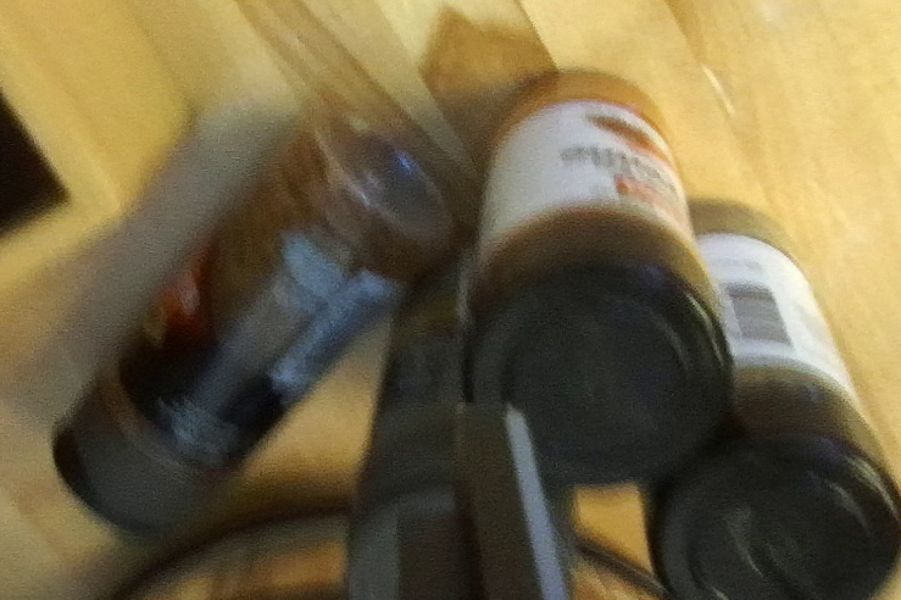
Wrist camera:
The 3D distance between the dark-capped spice bottle @ x=340, y=228 and the spice jar @ x=600, y=346 comes to 8.4cm.
The spice jar @ x=600, y=346 is roughly 3.7cm across.
Looking at the spice jar @ x=600, y=346 and the dark-capped spice bottle @ x=340, y=228, what sits nearer the lens is the spice jar.
In reality, the dark-capped spice bottle @ x=340, y=228 is 3.9cm wide.
The length of the dark-capped spice bottle @ x=340, y=228 is about 11.8cm.
